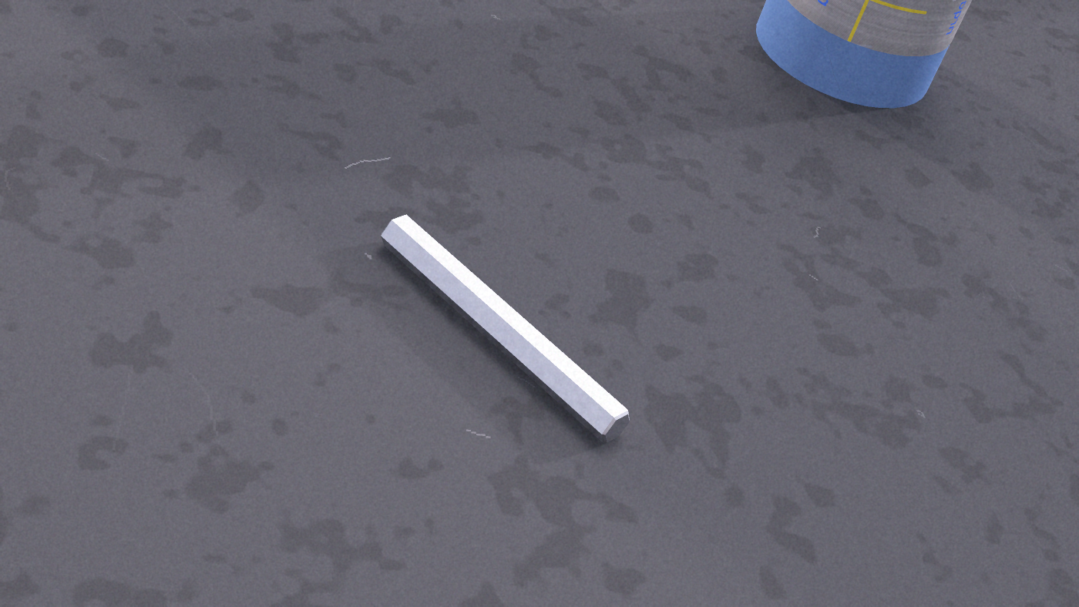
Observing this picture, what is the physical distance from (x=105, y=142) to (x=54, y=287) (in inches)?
1.71

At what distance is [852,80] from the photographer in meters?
0.397

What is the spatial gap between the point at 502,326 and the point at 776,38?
0.479 feet

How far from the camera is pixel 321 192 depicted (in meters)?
0.317

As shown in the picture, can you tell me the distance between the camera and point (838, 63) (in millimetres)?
395

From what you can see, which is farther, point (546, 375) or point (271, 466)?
point (546, 375)

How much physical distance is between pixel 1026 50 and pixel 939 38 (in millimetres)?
67

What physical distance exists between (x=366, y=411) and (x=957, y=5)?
0.631 ft

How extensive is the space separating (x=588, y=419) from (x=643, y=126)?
10.4 cm

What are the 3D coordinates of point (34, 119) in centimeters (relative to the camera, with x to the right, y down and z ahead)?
(-9.4, -3.4, 31.0)

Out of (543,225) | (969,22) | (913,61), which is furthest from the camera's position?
(969,22)

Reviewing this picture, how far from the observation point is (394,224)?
1.002 ft

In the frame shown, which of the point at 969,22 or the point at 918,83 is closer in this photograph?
the point at 918,83

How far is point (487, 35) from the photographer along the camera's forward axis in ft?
1.243

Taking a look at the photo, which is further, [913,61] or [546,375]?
[913,61]

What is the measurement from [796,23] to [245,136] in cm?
14.4

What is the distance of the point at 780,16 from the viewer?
1.321 feet

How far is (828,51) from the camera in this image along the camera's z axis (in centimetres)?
39.5

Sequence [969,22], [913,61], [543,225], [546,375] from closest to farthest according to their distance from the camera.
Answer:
[546,375] < [543,225] < [913,61] < [969,22]

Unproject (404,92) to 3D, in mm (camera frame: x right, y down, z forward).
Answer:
(-29, -45, 352)

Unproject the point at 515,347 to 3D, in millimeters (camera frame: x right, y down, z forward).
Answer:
(-4, 8, 291)

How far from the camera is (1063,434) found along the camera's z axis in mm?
321

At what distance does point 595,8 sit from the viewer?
403mm
